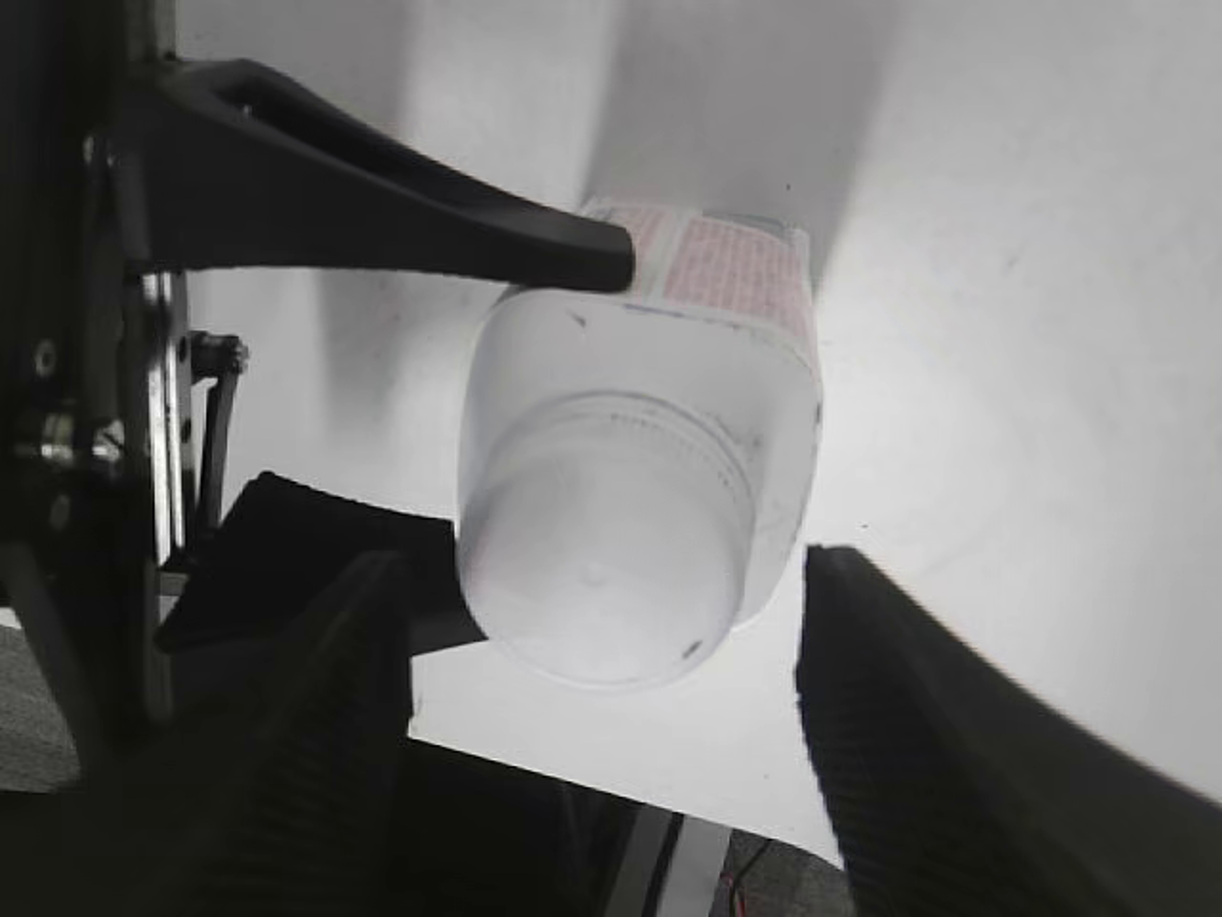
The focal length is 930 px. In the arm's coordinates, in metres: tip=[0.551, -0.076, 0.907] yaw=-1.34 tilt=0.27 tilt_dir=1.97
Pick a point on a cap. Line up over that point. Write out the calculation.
Cap: pixel (602, 575)
Going straight down, the gripper lands at: (607, 618)
Gap right in the picture ≈ -0.001 m
Gap up in the picture ≈ 0.006 m
Picture right, in the arm's axes = (cos(yaw), sin(yaw)) = (cos(-1.34), sin(-1.34)) = (0.229, -0.973)
Picture up, in the arm's axes = (-sin(yaw), cos(yaw)) = (0.973, 0.229)
Move = gap right × picture right + gap up × picture up = -0.001 × (0.229, -0.973) + 0.006 × (0.973, 0.229) = (0.006, 0.002) m
New position = tip + move = (0.551, -0.076) + (0.006, 0.002) = (0.557, -0.074) m
Length of the move = √(0.006² + 0.002²) = 0.006 m
Lined up to begin with (within 0.02 m)? 0.006 < 0.02, so yes
